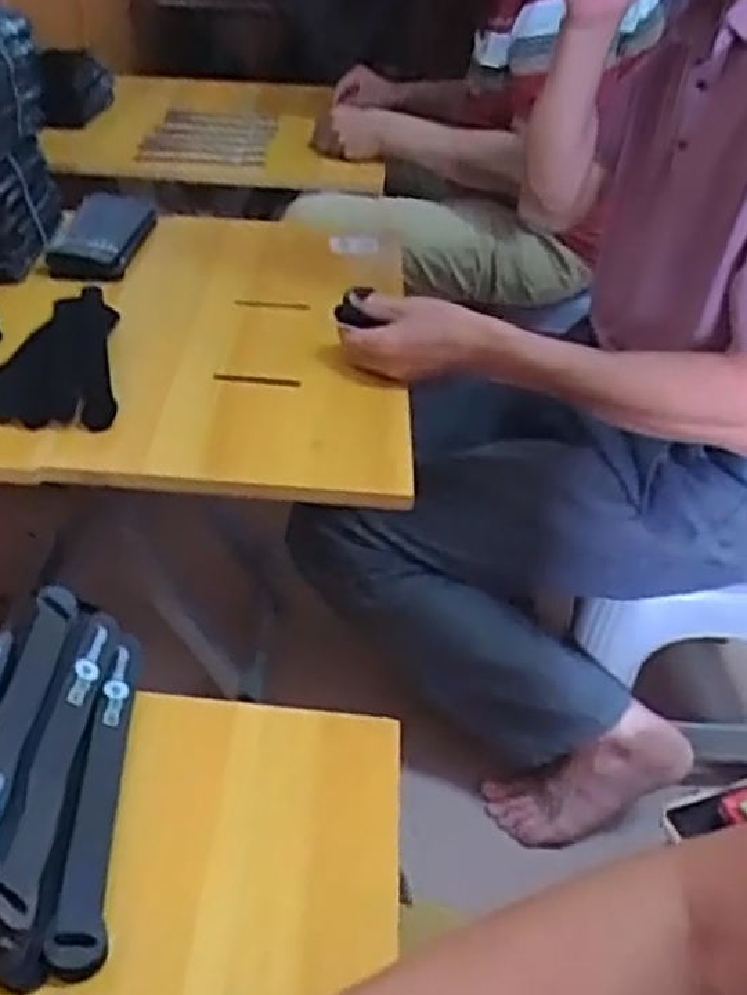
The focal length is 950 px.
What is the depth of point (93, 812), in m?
0.484
